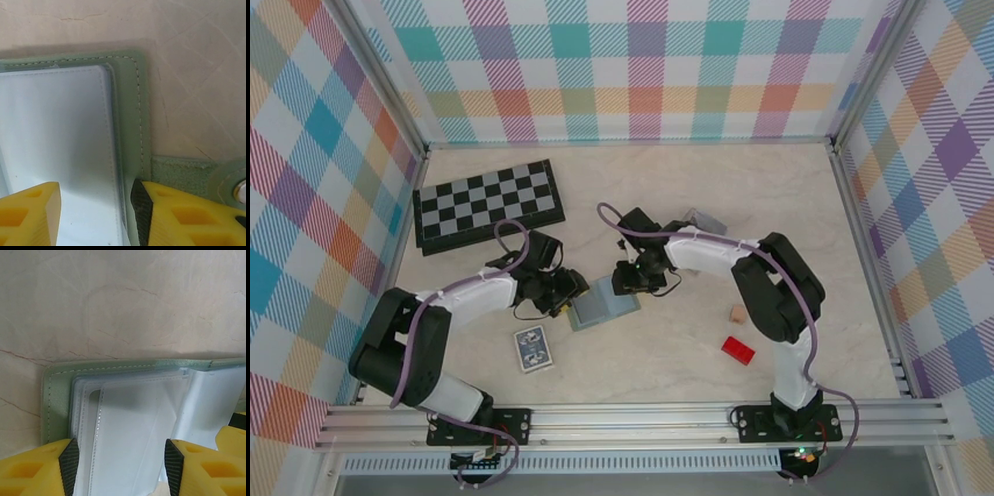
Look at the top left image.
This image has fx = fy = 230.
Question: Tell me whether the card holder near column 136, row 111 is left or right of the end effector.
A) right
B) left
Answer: A) right

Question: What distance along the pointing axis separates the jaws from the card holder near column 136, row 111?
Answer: 0.6 cm

